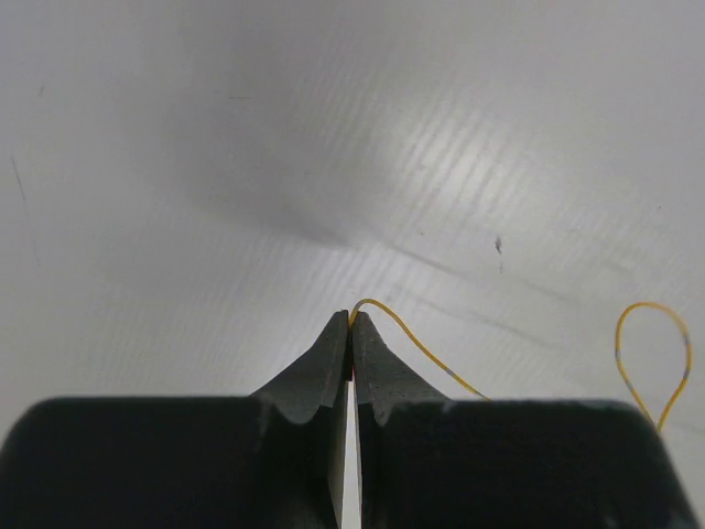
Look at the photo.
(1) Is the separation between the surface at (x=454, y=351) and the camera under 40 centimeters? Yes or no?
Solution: Yes.
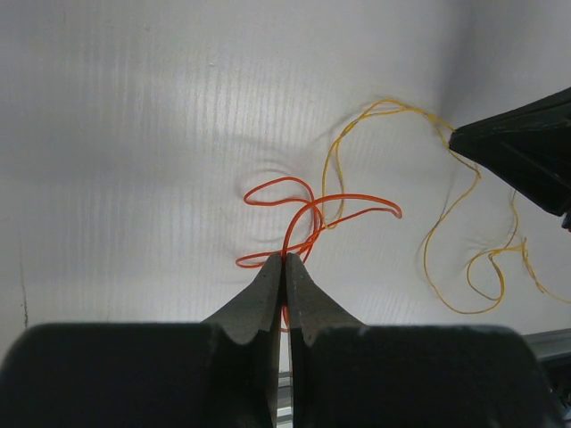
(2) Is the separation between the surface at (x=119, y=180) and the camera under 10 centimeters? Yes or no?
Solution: No.
